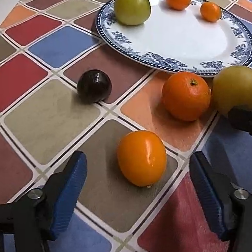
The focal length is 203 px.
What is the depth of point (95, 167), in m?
0.14
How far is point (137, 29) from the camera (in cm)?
24.5
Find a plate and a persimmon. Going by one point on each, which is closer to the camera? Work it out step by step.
Plate: pixel (206, 70), depth ≈ 19.3 cm
Persimmon: pixel (141, 158), depth ≈ 11.9 cm
Compare the depths: 11.9 < 19.3
Closer: persimmon
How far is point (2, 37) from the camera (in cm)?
23.5
